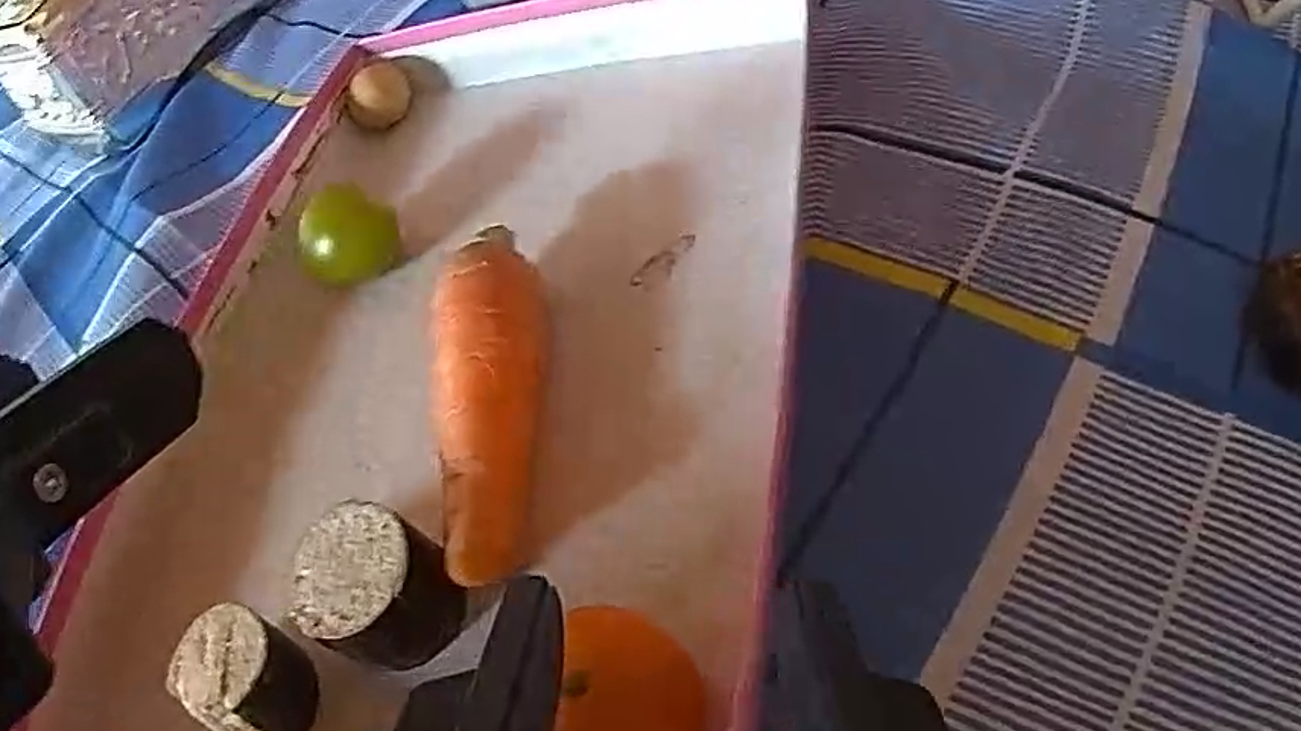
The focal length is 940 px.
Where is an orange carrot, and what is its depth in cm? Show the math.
Position in the image: (490, 297)
Edge pixels: (432, 406), (538, 406)
Size in pixels = 538 - 432 = 106 px
Real size: about 2.6 cm
Depth = focal length * real size / size in pixels = 940 * 2.6 / 106 = 23.1 cm
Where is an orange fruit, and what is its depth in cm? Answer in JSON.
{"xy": [633, 695], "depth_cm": 15.7}
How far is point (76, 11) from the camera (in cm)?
38.5
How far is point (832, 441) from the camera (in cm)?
21.6
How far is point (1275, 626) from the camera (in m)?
0.163
